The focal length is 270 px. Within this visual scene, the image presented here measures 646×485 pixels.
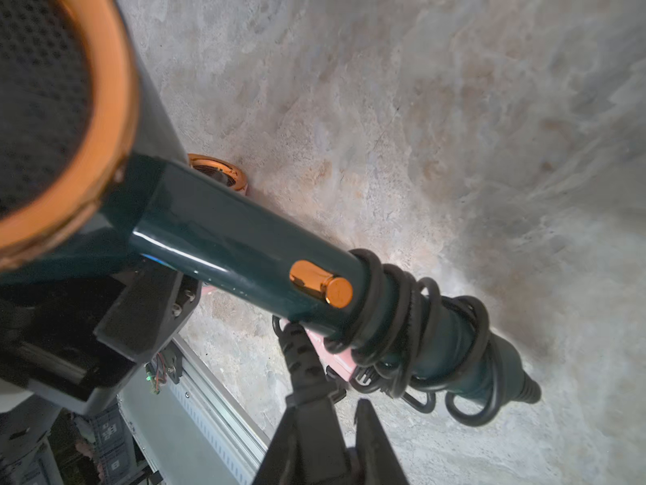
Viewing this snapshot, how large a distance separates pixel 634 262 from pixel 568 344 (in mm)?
46

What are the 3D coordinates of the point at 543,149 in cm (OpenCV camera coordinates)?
(10.7, -4.2, 13.3)

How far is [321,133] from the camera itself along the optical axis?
0.689 feet

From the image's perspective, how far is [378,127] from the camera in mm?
182

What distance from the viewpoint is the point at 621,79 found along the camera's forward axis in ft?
0.38

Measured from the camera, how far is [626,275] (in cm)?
12.1

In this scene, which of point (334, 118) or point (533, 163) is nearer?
point (533, 163)

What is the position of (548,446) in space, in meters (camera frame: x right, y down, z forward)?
(0.131, 0.110, 0.149)

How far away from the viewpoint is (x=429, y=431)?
19.5cm

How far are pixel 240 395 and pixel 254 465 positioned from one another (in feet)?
0.32

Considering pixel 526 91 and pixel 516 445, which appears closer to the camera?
pixel 526 91

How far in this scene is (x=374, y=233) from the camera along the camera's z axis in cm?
19.6

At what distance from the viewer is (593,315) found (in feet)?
0.43

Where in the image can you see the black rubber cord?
[400,314]

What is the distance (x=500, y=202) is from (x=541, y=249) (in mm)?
30

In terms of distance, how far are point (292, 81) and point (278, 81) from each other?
0.02m

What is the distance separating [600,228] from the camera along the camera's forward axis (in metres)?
0.12

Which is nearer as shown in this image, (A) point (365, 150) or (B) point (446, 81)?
(B) point (446, 81)
